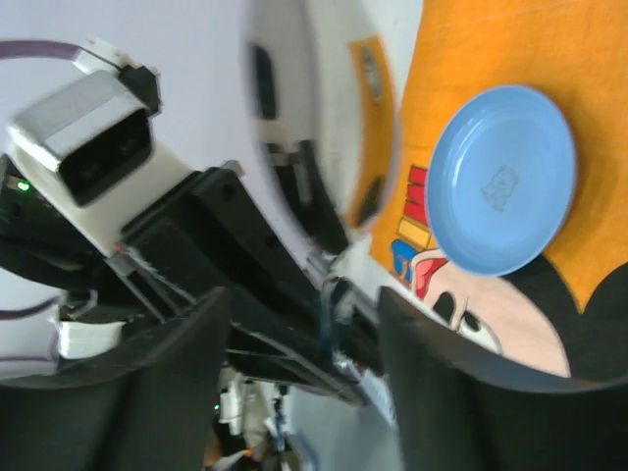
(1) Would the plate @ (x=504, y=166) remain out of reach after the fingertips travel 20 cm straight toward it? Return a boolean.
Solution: true
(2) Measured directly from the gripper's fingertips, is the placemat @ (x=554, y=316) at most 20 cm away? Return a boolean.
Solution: false
